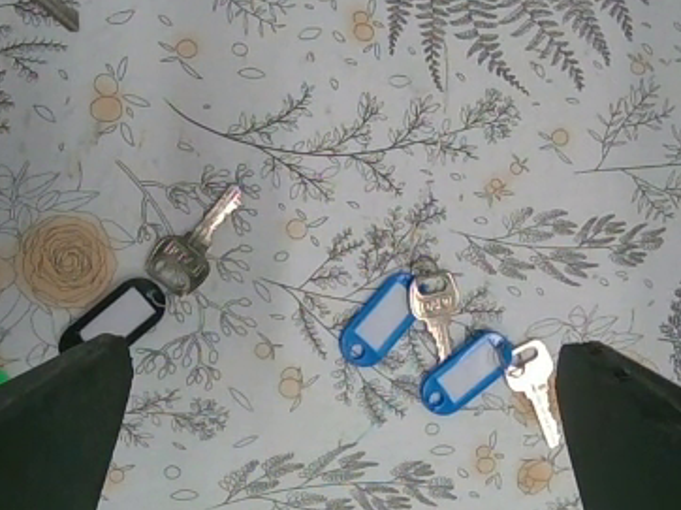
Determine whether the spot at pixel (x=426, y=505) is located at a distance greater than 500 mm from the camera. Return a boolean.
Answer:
false
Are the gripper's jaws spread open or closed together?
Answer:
Spread open
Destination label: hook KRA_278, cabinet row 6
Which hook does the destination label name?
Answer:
The label names hook KRA_278.
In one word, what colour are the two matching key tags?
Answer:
Blue
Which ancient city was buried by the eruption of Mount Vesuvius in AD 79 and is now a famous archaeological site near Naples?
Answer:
The city was Pompeii.
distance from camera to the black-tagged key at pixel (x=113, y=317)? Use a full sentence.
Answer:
Along the camera's viewing axis, the black-tagged key at pixel (x=113, y=317) is 303 mm out.
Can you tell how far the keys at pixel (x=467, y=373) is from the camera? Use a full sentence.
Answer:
The image puts the keys at pixel (x=467, y=373) at a depth of 334 mm.
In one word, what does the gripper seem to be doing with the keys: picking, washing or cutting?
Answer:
Picking
